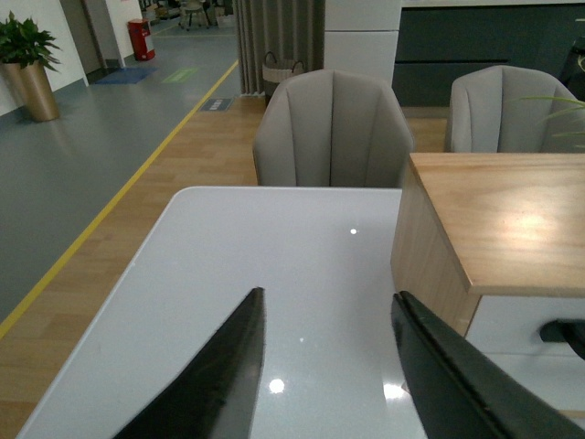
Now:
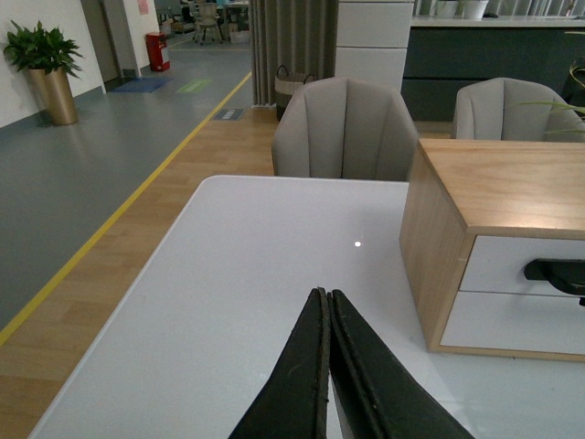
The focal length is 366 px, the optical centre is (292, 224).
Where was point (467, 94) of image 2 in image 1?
[463, 86]
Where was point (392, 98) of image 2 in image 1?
[382, 91]
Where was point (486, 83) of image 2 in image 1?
[483, 72]
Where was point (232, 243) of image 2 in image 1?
[205, 270]
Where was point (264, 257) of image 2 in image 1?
[240, 287]
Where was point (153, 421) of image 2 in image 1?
out of view
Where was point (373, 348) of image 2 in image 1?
on the gripper
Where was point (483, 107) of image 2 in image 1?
[481, 98]
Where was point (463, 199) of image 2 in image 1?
[464, 243]
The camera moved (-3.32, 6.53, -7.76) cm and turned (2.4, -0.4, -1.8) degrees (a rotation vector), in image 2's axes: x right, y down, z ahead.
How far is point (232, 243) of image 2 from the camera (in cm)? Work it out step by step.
Match in image 1: (205, 270)
Lens distortion: small
Corrected for the turn = (205, 270) rotated by (-2.4, 0.4, 1.8) degrees = (206, 283)
Parallax in y = 283 - 243 = 40 px
Pixels from centre = 283 - 224 = 59 px
Depth = (focal length * move down - pixels from centre * move ahead) / parallax = (366 * 6.53 - 59 * (-7.76)) / 40 = (2389.98 - (-457.84)) / 40 = 2847.82 / 40 = 71.2 cm
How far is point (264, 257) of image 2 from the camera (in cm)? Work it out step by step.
Match in image 1: (240, 287)
Lens distortion: small
Corrected for the turn = (240, 287) rotated by (-2.4, 0.4, 1.8) degrees = (240, 301)
Parallax in y = 301 - 257 = 44 px
Pixels from centre = 301 - 224 = 77 px
Depth = (focal length * move down - pixels from centre * move ahead) / parallax = (366 * 6.53 - 77 * (-7.76)) / 44 = (2389.98 - (-597.52)) / 44 = 2987.5 / 44 = 67.9 cm
